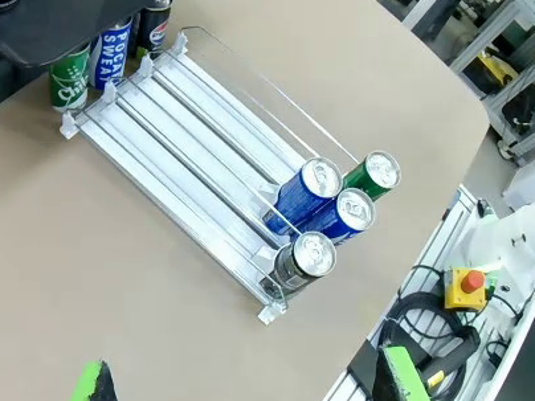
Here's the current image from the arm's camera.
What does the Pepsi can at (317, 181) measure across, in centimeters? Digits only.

5.0

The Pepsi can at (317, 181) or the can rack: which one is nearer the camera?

Pepsi can

